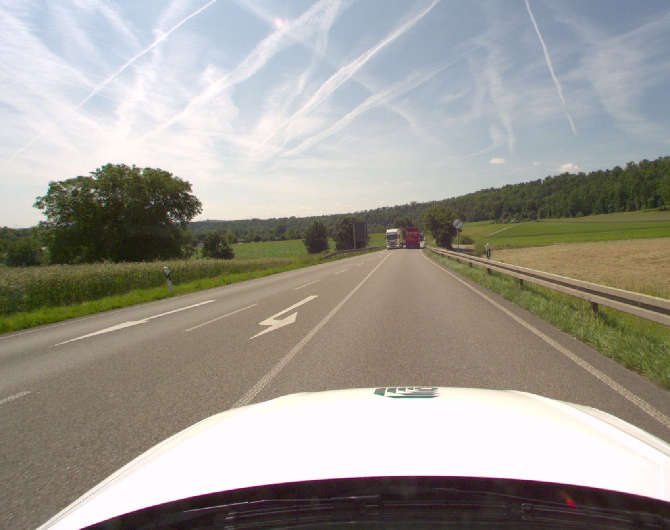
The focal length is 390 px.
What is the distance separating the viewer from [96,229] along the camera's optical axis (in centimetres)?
5793

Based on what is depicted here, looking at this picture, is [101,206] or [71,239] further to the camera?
[101,206]

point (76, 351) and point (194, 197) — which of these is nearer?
point (76, 351)

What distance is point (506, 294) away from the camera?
9.44 meters

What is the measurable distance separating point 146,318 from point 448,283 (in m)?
8.70

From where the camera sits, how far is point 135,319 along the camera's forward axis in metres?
9.62

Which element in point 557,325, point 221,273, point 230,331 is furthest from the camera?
point 221,273

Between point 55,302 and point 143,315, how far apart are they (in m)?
4.43

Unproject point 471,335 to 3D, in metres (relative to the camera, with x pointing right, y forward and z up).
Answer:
(2.15, 5.92, -1.09)

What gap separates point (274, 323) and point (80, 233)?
60606 millimetres

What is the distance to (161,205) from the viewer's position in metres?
57.4

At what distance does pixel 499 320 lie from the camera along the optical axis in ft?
22.5

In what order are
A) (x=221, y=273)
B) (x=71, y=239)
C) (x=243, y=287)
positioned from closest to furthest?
1. (x=243, y=287)
2. (x=221, y=273)
3. (x=71, y=239)

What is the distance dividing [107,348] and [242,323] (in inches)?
82.1

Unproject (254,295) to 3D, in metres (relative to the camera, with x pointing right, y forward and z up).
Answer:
(-2.34, 12.68, -0.89)

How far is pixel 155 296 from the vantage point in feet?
44.8

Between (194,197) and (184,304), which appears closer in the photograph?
(184,304)

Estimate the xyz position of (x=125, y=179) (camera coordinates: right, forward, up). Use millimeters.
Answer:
(-26136, 55178, 11032)

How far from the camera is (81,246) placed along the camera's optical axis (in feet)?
205

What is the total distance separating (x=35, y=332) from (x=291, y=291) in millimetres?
6017

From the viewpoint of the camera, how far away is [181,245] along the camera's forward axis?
60742 mm

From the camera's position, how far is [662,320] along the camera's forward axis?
13.4 ft

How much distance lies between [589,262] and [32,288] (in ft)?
178
